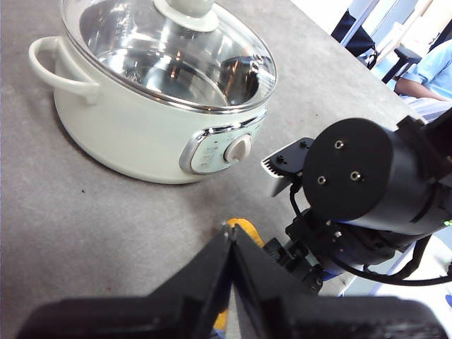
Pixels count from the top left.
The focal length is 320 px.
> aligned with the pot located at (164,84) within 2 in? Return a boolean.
False
